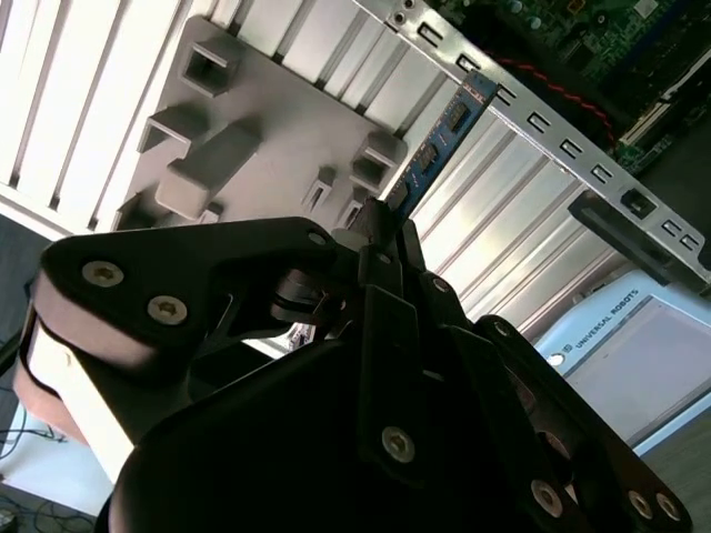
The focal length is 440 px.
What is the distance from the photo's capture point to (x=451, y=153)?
0.144m

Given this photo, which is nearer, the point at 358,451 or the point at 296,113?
the point at 358,451

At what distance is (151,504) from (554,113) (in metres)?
0.220

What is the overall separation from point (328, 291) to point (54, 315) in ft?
0.194

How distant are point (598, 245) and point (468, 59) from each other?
0.996 feet

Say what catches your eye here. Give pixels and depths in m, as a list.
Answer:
- tray (246, 122): 0.379 m
- ram (439, 146): 0.147 m

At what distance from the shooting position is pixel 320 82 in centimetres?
36.6

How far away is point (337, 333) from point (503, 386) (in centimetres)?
4.0

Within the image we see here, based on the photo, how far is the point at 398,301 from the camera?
104 millimetres

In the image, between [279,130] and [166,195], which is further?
[279,130]

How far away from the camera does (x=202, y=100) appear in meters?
0.371

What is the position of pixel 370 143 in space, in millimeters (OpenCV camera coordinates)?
(13, -97, 358)

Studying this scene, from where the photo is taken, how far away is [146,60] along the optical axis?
14.25 inches

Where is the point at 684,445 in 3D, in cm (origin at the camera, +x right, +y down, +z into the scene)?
(146.3, 80.9, 192.5)

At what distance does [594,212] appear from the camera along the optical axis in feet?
0.855

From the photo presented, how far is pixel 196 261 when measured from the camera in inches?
3.50

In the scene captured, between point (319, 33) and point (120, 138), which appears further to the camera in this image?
point (120, 138)

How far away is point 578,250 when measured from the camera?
430 mm
